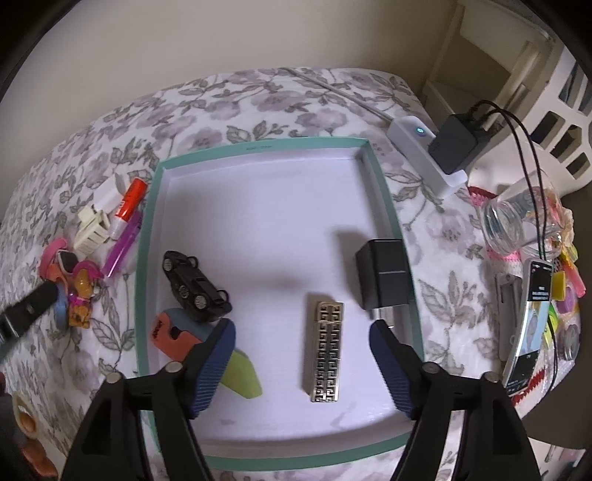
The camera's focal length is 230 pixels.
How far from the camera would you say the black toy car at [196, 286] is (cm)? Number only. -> 15.9
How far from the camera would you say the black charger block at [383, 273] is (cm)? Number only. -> 15.6
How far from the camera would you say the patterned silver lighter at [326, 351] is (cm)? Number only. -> 16.1
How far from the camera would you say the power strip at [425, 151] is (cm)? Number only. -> 21.5
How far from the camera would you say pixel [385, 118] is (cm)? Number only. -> 26.2
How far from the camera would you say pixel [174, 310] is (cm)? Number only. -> 16.5
